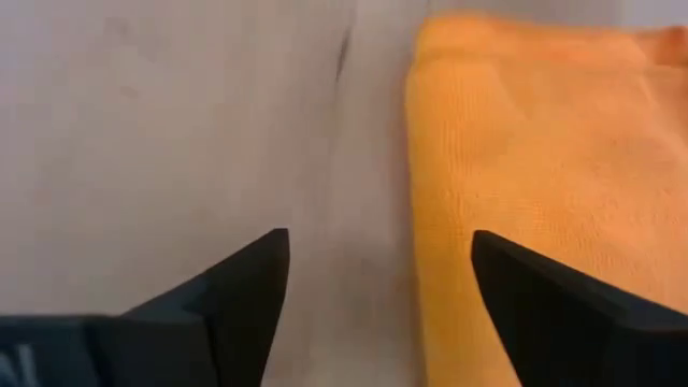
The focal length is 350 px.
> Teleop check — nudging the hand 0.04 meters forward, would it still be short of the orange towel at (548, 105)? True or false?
True
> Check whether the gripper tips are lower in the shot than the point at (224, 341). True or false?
False.
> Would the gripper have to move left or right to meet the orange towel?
The orange towel? right.
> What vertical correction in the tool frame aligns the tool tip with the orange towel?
A correction of 0.038 meters up.
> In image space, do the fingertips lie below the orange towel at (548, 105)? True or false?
True.
